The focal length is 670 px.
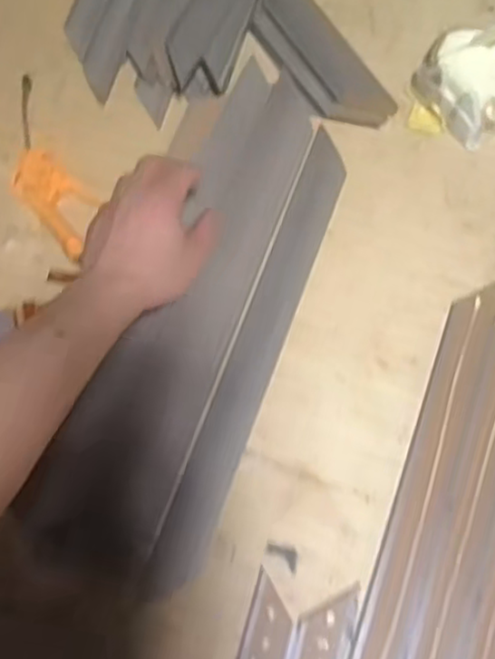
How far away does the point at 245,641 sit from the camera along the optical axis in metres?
0.593

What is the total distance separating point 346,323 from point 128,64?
14.96 inches

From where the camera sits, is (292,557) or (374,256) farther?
(374,256)

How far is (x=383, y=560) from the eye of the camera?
0.614 m

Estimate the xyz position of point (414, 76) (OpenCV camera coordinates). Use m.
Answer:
(0.187, -0.281, 0.773)

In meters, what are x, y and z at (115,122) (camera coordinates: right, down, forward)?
(-0.147, -0.228, 0.763)

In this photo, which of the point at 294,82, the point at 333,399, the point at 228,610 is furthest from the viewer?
the point at 294,82

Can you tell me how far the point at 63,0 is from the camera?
0.802 metres

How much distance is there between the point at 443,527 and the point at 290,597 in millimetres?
159

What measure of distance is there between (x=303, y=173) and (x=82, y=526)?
43.1 cm

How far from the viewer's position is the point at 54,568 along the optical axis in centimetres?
60.0

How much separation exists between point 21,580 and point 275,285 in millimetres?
375

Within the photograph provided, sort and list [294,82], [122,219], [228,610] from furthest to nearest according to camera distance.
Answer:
[294,82]
[228,610]
[122,219]

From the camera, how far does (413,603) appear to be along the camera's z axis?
60.1 cm

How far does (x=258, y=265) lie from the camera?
27.70 inches

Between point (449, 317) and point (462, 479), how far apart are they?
0.541 feet

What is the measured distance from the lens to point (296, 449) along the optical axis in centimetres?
65.0

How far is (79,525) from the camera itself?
0.601 meters

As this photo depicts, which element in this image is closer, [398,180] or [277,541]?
[277,541]

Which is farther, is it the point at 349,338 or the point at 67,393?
the point at 349,338

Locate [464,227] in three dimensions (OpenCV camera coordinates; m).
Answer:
(0.232, -0.108, 0.728)

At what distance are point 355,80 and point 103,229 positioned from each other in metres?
0.368

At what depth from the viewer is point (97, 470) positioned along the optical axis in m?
0.603
